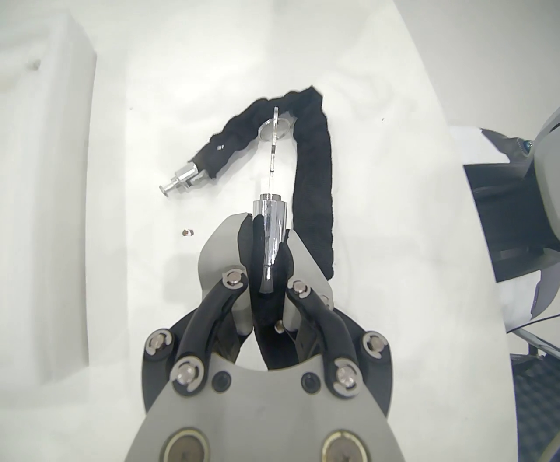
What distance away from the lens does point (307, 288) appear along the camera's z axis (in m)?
0.085

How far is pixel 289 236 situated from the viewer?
120 millimetres

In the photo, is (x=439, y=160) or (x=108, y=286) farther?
(x=439, y=160)

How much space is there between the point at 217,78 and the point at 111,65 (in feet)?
0.359

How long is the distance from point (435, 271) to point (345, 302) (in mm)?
95

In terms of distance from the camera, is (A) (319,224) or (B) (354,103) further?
(B) (354,103)

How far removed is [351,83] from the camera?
0.221 metres

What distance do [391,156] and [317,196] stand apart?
0.103 metres

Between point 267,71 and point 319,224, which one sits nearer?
point 319,224

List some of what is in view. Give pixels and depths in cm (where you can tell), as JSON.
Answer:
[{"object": "key", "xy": [272, 152]}, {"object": "chrome lock barrel", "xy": [271, 217], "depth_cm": 11.8}]

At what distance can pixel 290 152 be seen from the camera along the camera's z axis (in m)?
0.198

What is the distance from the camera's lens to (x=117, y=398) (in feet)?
0.475

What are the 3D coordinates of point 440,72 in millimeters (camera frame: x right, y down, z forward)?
(942, -887, 1049)

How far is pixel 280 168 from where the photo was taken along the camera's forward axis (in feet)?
0.636

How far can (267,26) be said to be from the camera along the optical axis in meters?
0.226

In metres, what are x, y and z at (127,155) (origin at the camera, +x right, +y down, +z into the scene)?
(-0.125, -0.070, 0.181)

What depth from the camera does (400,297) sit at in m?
0.181

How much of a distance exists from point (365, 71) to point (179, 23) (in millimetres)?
215
